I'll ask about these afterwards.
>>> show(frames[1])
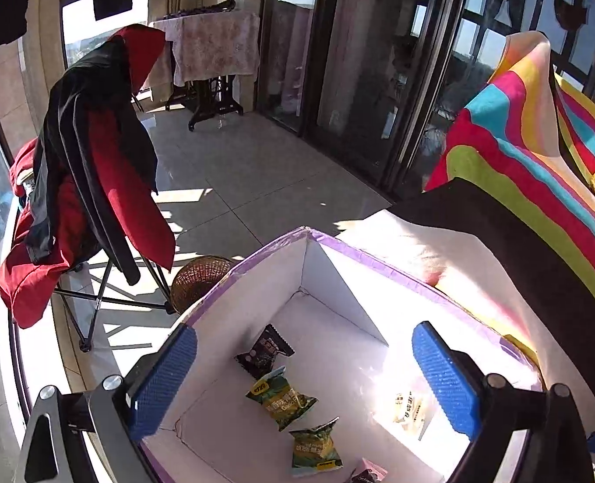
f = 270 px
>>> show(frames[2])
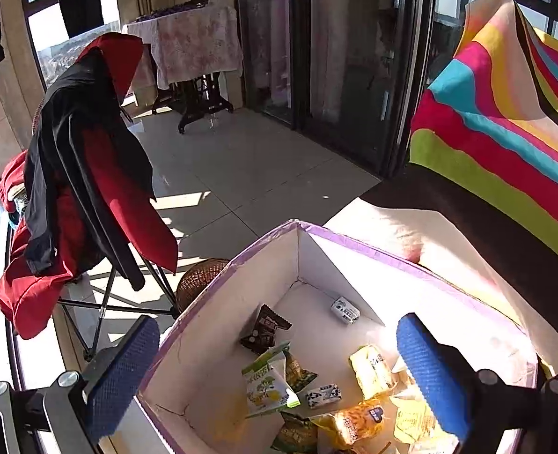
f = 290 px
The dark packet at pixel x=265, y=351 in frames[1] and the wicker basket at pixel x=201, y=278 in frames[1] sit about 56 centimeters from each other.
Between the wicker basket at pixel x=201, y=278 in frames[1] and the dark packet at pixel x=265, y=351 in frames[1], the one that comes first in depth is the dark packet.
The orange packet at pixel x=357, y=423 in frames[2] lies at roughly 22 centimeters from the camera.
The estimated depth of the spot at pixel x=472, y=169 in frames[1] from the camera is 14 centimeters.
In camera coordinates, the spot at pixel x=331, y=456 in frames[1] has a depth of 21 centimeters.
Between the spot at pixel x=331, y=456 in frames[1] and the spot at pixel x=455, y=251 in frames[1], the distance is 23 centimeters.
